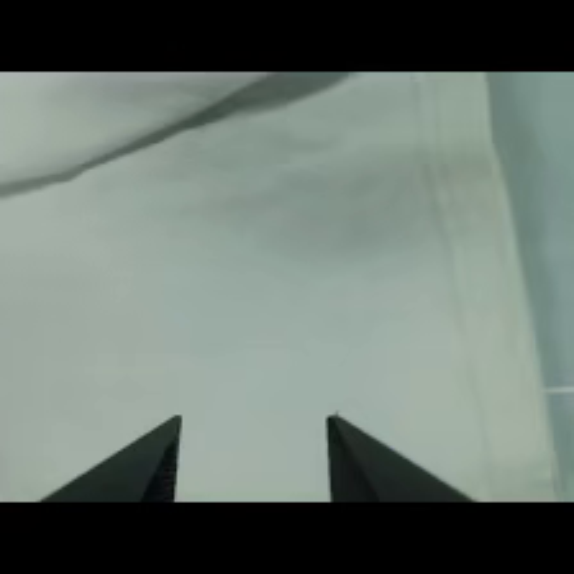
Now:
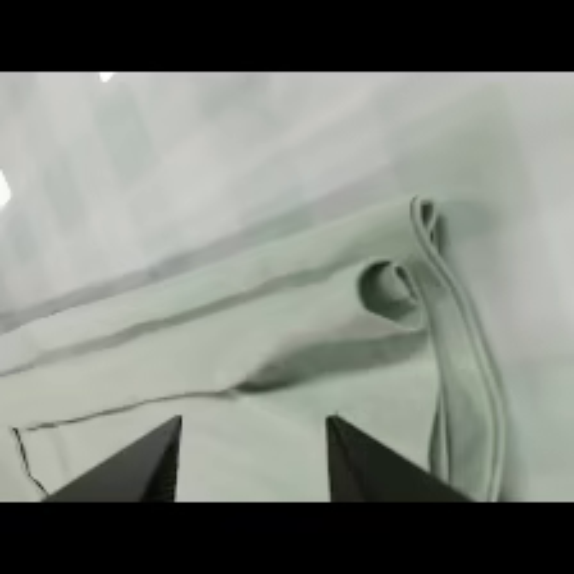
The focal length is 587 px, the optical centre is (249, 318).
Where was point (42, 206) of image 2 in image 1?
out of view
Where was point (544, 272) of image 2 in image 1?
out of view
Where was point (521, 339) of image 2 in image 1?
out of view
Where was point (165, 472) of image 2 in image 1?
on the gripper
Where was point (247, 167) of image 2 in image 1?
out of view
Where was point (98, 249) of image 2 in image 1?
out of view
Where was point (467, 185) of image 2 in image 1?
out of view
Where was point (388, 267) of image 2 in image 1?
out of view
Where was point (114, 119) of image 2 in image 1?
out of view
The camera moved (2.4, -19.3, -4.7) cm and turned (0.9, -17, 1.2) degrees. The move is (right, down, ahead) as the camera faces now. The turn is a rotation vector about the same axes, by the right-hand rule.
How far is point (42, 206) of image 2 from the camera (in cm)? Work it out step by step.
Match in image 1: out of view, so can't triangulate
Depth by eye ~ 38.2 cm
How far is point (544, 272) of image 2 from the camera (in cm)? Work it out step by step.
Match in image 1: out of view, so can't triangulate
Depth by eye ~ 17.6 cm
